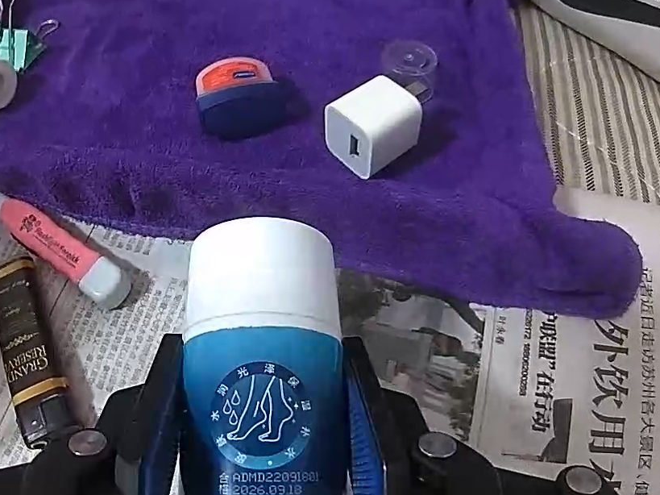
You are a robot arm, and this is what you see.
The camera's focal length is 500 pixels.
Is less or more of the green clip found on the photo's right half than on its left half?
=> less
To keep the white charger from colliding with the blue-and-white bottle @ (263,385), which sideways direction in the image should it not be moved, left or right?
=> left
Claim one: the pink tube @ (60,246) sits left of the white charger. Claim two: the pink tube @ (60,246) sits right of the white charger. Which claim is true, the first claim or the second claim?
=> the first claim
Nudge the blue-and-white bottle @ (263,385) a little leftward in the picture: are the green clip and the blue-and-white bottle @ (263,385) then closer together or further apart?
=> closer together
Say someone nudges the black-and-gold tube @ (26,348) straight away from the middle of the picture. Would it slide left or right?
=> left
